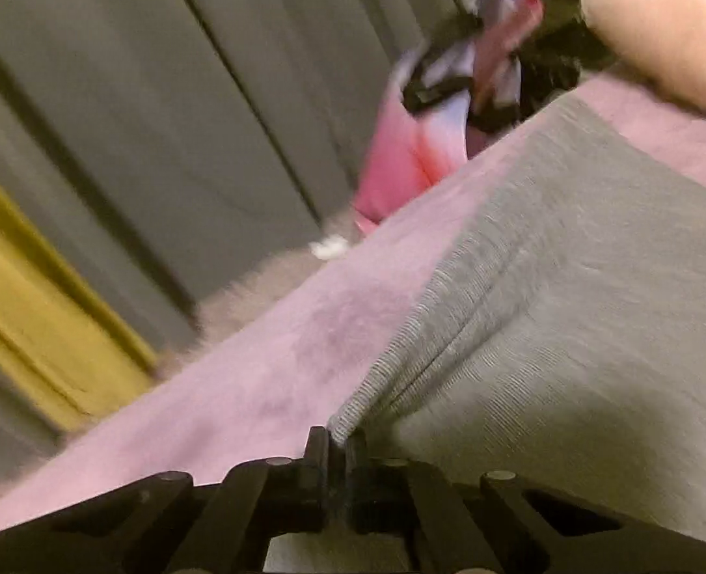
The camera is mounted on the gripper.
| camera-to-pixel column 43, row 392 distance (centimeters) | 78.1 |
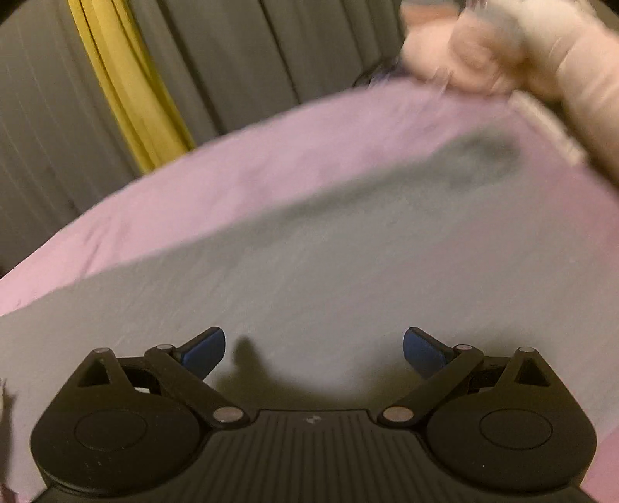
| camera-to-pixel column 103, row 211 distance (centimeters) | 36.5 |
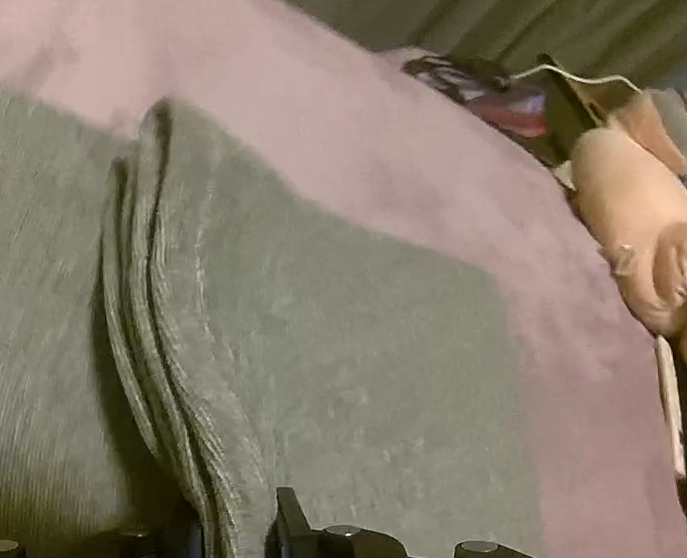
| camera-to-pixel column 337, row 76 distance (centimeters) | 42.9 |
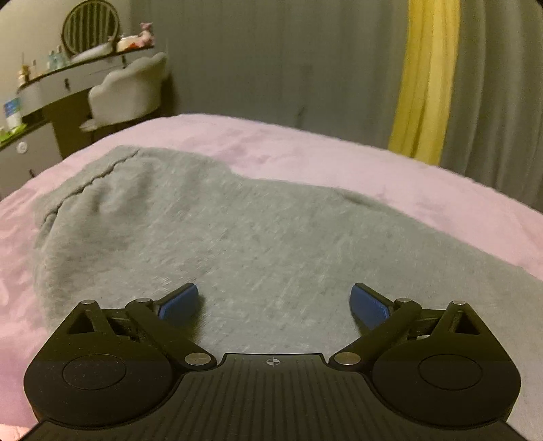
| camera-to-pixel column 122, row 324 distance (centimeters) | 7.9 |
